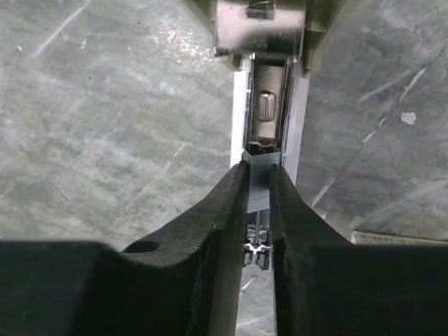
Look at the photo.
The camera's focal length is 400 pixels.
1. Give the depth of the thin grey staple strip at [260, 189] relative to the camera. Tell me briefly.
The distance from the camera to the thin grey staple strip at [260, 189] is 151 mm.
